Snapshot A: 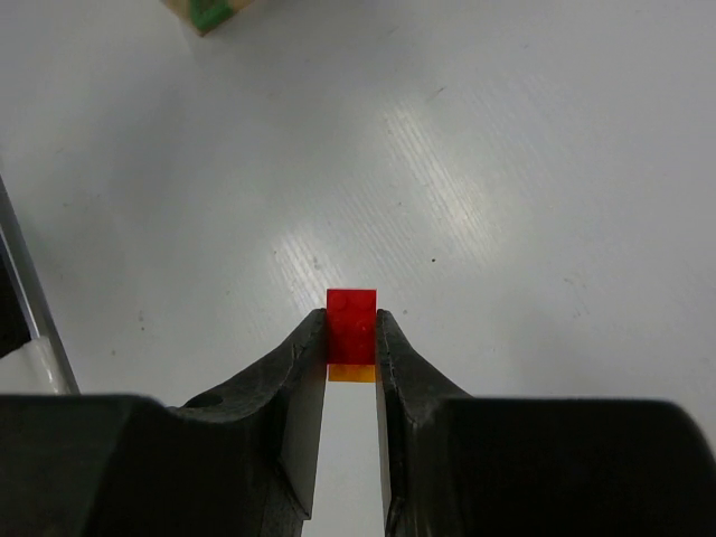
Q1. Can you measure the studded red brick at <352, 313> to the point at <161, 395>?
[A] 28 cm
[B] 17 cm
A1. [A] 28 cm

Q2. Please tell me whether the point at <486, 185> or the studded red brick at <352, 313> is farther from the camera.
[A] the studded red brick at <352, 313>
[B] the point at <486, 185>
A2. [B] the point at <486, 185>

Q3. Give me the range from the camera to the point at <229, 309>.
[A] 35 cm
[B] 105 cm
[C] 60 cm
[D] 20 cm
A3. [A] 35 cm

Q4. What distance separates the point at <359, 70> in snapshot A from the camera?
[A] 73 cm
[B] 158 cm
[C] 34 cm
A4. [C] 34 cm

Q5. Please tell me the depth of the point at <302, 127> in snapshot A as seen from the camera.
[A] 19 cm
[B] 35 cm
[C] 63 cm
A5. [B] 35 cm

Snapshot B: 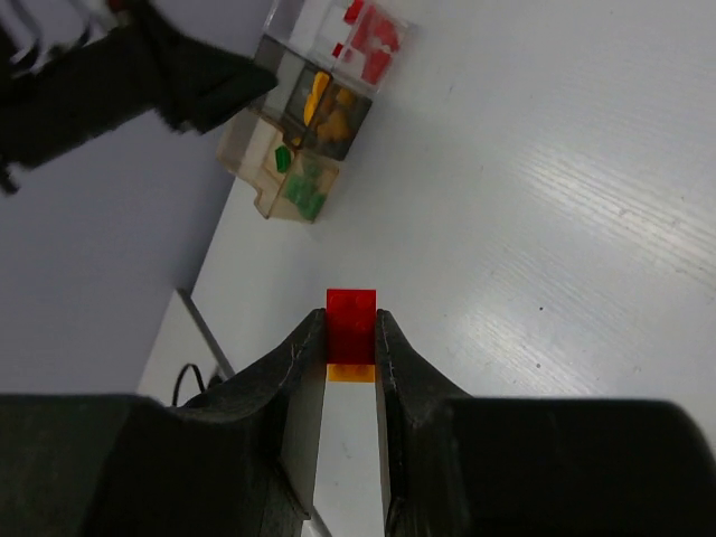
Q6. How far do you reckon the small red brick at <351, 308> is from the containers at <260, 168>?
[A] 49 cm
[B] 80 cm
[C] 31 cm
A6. [A] 49 cm

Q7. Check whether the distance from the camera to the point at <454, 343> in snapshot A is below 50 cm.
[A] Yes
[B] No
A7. [A] Yes

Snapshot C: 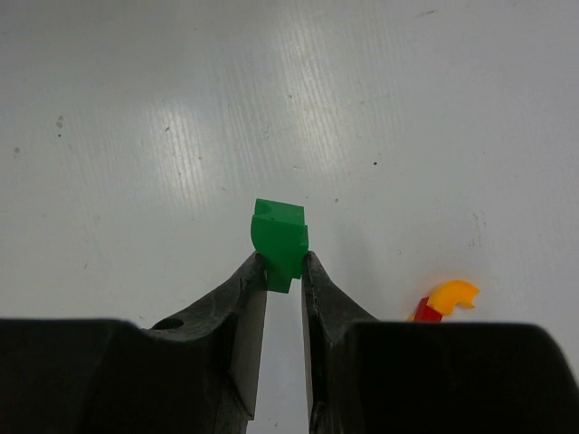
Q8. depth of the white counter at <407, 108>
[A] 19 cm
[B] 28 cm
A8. [B] 28 cm

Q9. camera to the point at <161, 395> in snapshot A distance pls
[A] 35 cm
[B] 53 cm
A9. [A] 35 cm

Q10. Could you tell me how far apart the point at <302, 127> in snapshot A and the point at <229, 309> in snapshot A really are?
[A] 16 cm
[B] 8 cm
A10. [A] 16 cm

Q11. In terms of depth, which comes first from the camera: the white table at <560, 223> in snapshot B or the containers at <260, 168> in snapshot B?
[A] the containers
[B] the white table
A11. [B] the white table

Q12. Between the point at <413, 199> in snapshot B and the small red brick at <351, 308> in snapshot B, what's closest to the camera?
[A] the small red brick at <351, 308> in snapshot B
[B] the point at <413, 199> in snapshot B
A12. [A] the small red brick at <351, 308> in snapshot B

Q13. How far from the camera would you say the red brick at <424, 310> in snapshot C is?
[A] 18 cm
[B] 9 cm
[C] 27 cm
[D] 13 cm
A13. [C] 27 cm

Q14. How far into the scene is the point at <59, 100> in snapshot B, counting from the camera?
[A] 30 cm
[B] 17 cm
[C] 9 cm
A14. [A] 30 cm

